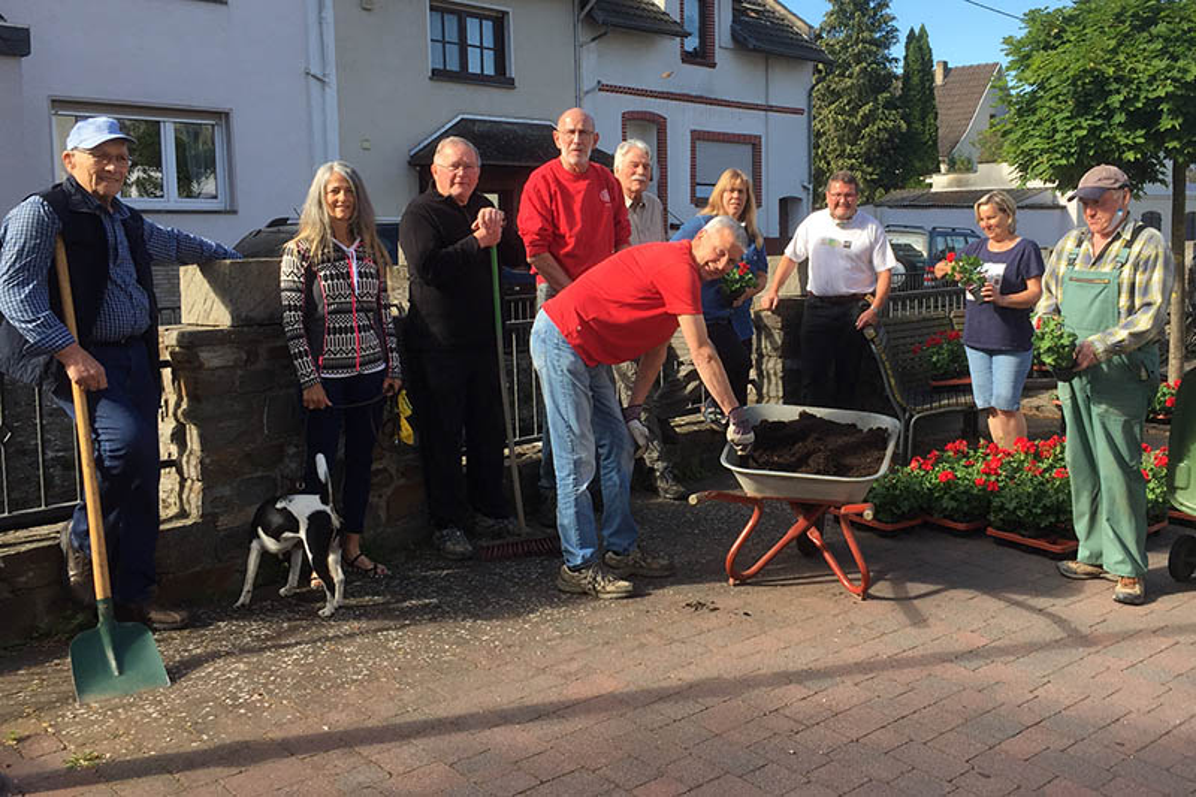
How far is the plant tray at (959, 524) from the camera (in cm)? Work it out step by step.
Opposite edges: (927, 521), (985, 526)
Real size ≈ 33.4 cm
Apparent size = √((985 − 927)² + (526 − 521)²) = 58 px
Focal length ≈ 1130 px
Distance = focal length × real size / apparent size = 1130 × 33.4 / 58 = 650.7 cm
